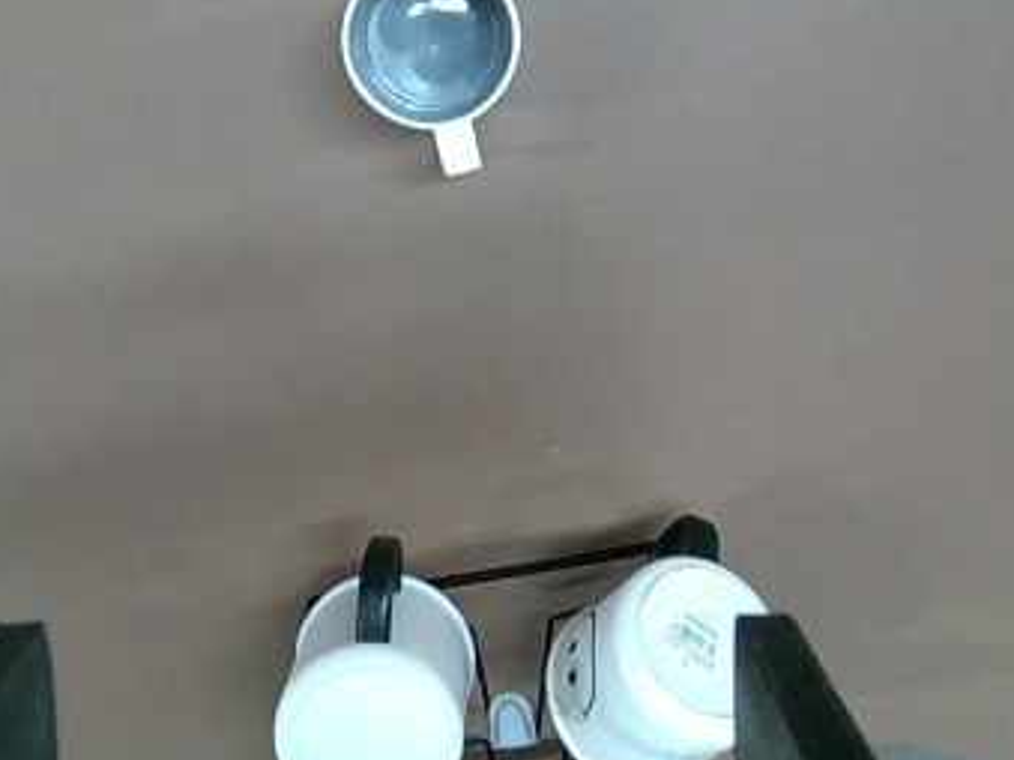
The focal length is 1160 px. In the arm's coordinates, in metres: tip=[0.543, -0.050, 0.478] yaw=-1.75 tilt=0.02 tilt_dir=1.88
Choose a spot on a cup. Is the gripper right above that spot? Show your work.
Cup: pixel (366, 734)
Where the gripper would land: (458, 216)
Gap right in the picture: about -0.041 m
Gap up in the picture: about -0.217 m
Picture right, in the arm's axes = (cos(yaw), sin(yaw)) = (cos(-1.75), sin(-1.75)) = (-0.178, -0.984)
Picture up, in the arm's axes = (-sin(yaw), cos(yaw)) = (0.984, -0.178)
Move = gap right * picture right + gap up * picture up = -0.041 * (-0.178, -0.984) + (-0.217) * (0.984, -0.178) = (-0.206, 0.079) m
New position = tip + move = (0.543, -0.050) + (-0.206, 0.079) = (0.337, 0.029) m
Length of the move = sqrt((-0.206)^2 + 0.079^2) = 0.221 m
Lined up (within 0.02 m)? 0.221 >= 0.02, so no
